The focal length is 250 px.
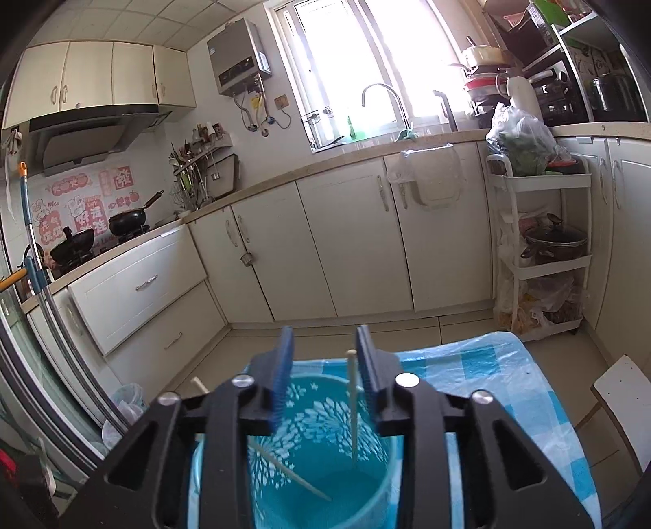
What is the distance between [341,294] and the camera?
1137mm

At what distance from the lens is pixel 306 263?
3.671ft

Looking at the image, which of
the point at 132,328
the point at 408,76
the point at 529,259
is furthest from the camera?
the point at 408,76

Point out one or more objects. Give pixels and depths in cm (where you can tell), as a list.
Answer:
- upright chopstick [352, 407]: 15.5 cm
- bright window [366, 61]

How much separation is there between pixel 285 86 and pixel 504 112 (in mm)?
1329

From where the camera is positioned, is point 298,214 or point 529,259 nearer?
point 529,259

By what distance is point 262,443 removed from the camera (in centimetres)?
17.7

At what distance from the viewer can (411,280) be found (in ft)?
3.28

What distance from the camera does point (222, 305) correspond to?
55.82 inches

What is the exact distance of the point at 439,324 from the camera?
40.22 inches

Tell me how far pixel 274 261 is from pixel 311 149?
76.2cm

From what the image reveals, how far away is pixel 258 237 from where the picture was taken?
1.14 m

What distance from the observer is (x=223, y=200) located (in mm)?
1111

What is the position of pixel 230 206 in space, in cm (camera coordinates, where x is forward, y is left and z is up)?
(111.2, 45.9, 31.9)

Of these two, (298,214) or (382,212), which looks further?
(298,214)

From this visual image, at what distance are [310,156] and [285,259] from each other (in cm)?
72.3

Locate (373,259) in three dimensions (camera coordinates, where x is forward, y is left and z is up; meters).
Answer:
(1.014, -0.195, 0.055)

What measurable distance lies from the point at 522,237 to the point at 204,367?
159.5 centimetres
